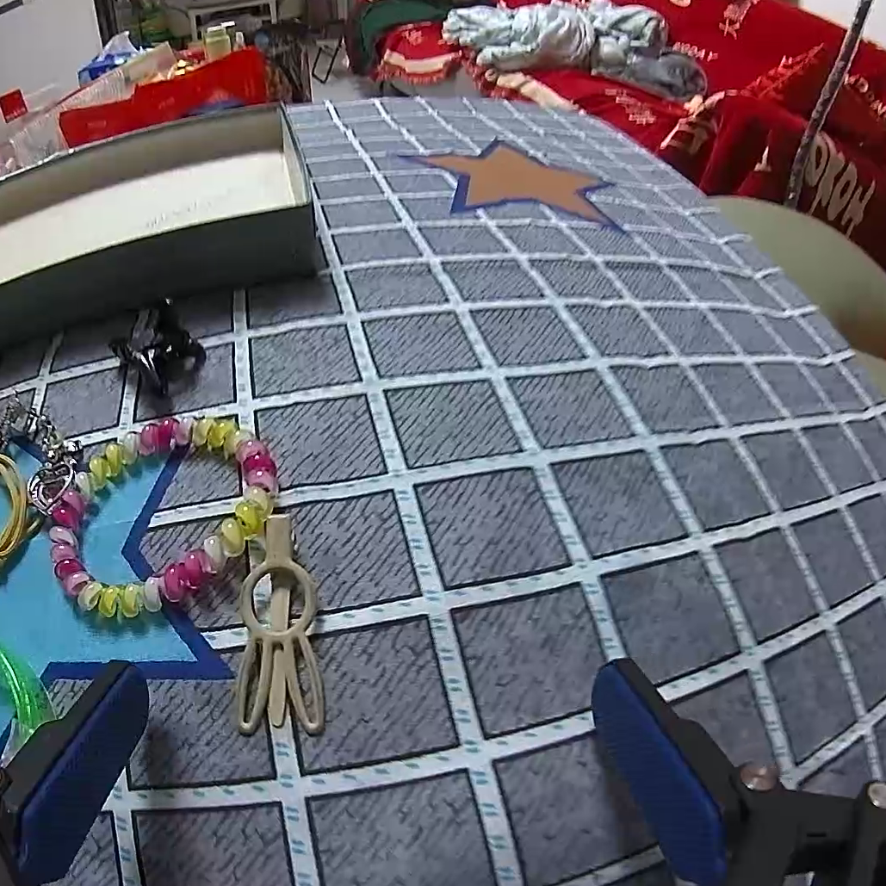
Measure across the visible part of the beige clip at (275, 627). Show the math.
Physical size ≈ 5.2 cm
Edge pixels: (270, 517), (281, 726)
Size in the image = √((281 − 270)² + (726 − 517)²) = 209 px
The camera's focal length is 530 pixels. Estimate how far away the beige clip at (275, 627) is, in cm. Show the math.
Depth = focal length × physical size ÷ size in the image = 530 × 5.2 ÷ 209 = 13.2 cm
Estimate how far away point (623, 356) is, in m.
0.18
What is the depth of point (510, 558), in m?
0.14
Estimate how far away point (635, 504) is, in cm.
14.7
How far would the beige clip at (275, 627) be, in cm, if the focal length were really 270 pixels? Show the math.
Depth = focal length × physical size ÷ size in the image = 270 × 5.2 ÷ 209 = 6.7 cm
